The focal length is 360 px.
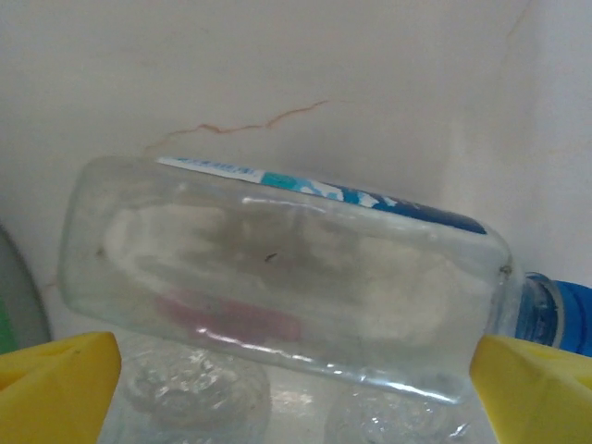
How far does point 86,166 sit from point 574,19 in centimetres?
18.9

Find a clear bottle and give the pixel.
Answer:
(287,277)

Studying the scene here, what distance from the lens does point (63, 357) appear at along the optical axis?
2.95 inches

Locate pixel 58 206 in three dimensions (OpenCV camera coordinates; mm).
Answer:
(-96, -6, 147)

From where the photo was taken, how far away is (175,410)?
0.529ft

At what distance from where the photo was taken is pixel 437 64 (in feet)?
0.433

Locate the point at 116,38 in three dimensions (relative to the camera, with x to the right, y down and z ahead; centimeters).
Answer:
(-6.7, -6.9, 13.5)

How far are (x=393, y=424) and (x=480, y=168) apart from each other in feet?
0.373

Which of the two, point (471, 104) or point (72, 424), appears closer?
point (72, 424)

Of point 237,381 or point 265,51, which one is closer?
point 265,51

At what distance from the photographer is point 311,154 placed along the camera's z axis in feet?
0.458

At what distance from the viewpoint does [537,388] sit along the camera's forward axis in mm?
72

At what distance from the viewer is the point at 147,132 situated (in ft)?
0.462

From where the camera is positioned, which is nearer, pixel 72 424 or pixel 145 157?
pixel 72 424

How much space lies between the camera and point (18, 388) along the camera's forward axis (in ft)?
0.209

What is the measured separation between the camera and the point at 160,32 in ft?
0.440
